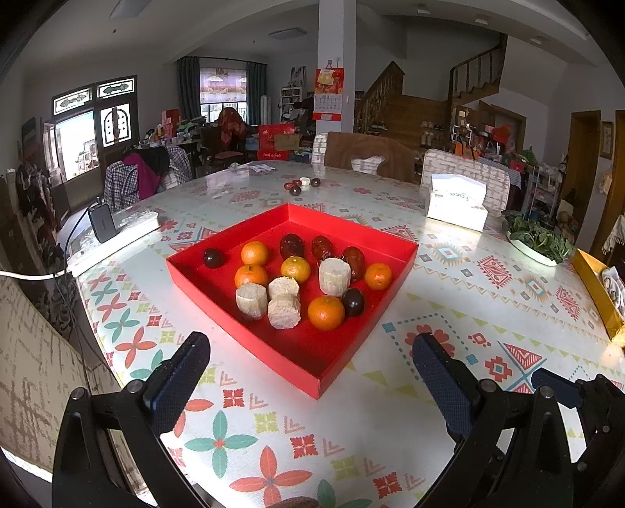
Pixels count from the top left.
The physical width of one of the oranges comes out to 3 cm.
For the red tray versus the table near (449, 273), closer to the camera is the red tray.
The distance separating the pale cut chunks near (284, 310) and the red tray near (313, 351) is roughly 4 cm.
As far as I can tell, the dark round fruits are 22 cm from the camera.
